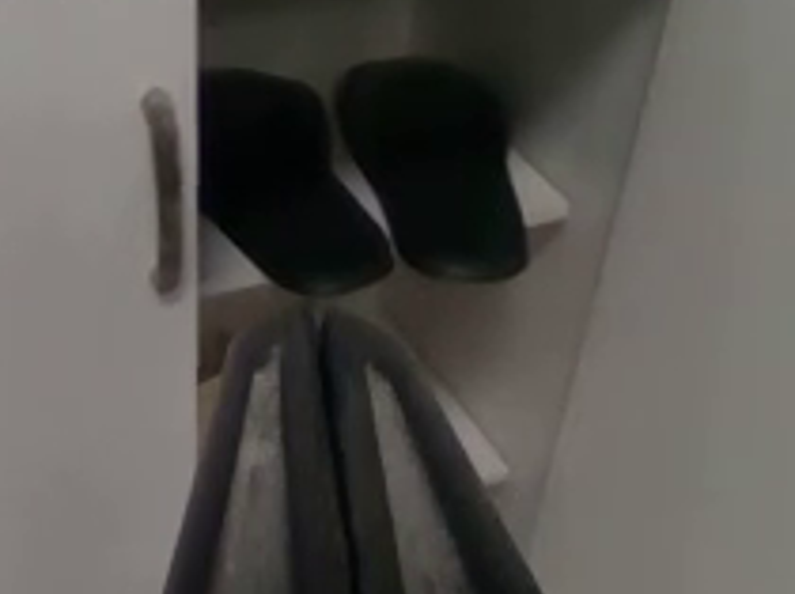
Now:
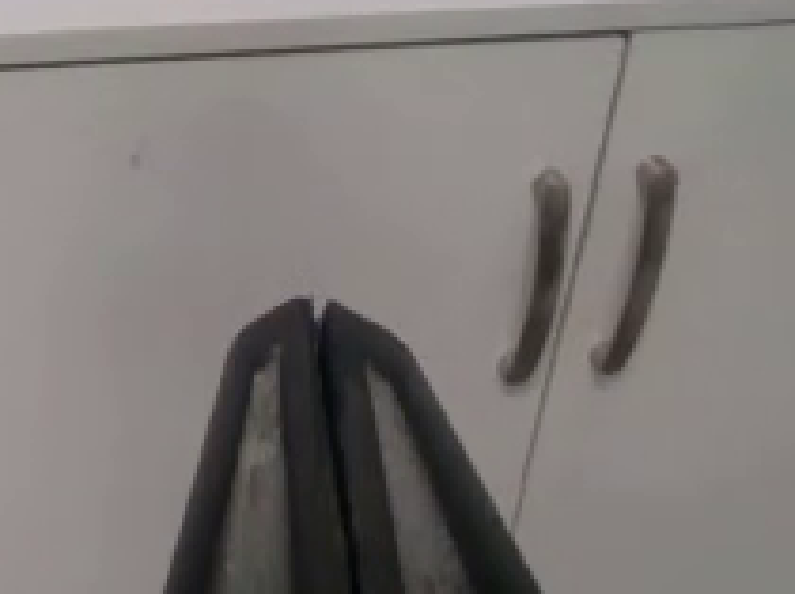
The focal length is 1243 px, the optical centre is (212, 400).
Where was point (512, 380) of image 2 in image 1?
[164, 290]
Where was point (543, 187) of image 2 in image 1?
[150, 106]
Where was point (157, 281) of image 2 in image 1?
out of view
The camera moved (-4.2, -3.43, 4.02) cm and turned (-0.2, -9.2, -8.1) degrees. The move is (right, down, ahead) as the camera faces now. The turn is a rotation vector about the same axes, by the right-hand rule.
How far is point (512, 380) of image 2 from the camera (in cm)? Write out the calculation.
Match in image 1: (164, 290)
Lens distortion: small
Corrected for the turn = (164, 290) rotated by (0.2, 9.2, 8.1) degrees = (380, 293)
Disparity in x = 380 - 512 = -132 px
Pixels from centre = 380 - 212 = 168 px
Depth = (focal length * move right - pixels from centre * move ahead) / disparity = (1243 * (-4.2) - 168 * 4.02) / (-132) = (-5220.6 - 675.36) / (-132) = -5895.96 / (-132) = 44.7 cm
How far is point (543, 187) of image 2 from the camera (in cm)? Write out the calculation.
Match in image 1: (150, 106)
Lens distortion: small
Corrected for the turn = (150, 106) rotated by (0.2, 9.2, 8.1) degrees = (392, 108)
Disparity in x = 392 - 543 = -151 px
Pixels from centre = 392 - 212 = 180 px
Depth = (focal length * move right - pixels from centre * move ahead) / disparity = (1243 * (-4.2) - 180 * 4.02) / (-151) = (-5220.6 - 723.6) / (-151) = -5944.2 / (-151) = 39.4 cm
